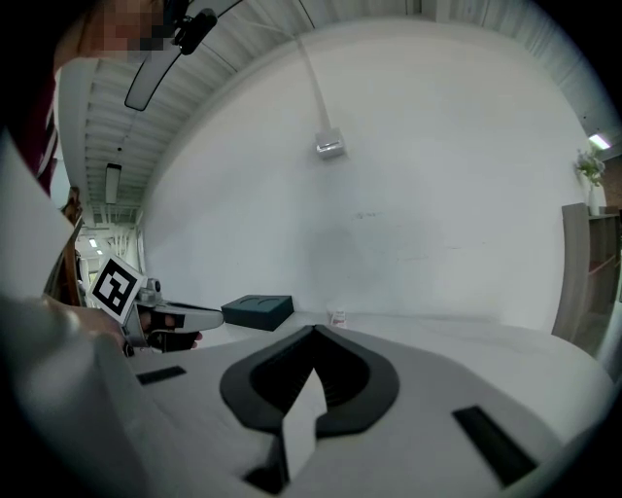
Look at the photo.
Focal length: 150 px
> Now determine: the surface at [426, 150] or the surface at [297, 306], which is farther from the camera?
the surface at [297, 306]
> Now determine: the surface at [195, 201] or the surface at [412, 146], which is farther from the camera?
the surface at [195, 201]
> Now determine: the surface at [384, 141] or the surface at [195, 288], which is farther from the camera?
the surface at [195, 288]
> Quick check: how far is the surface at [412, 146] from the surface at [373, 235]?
~0.320 meters
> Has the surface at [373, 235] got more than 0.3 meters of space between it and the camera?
yes
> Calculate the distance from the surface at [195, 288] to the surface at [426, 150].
~1.386 meters
